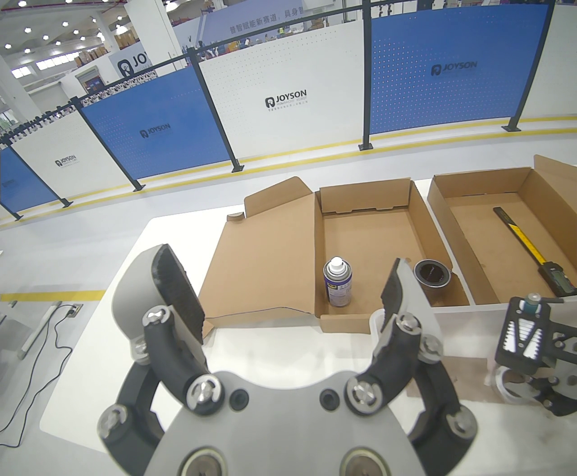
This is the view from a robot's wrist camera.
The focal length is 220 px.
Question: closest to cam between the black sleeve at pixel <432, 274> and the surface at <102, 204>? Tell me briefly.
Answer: The black sleeve at pixel <432, 274> is the nearer one.

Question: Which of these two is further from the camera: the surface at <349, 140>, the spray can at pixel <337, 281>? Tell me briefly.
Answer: The surface at <349, 140> is more distant.

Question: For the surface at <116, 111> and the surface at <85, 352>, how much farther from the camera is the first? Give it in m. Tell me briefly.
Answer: Depth difference is 1.72 meters.

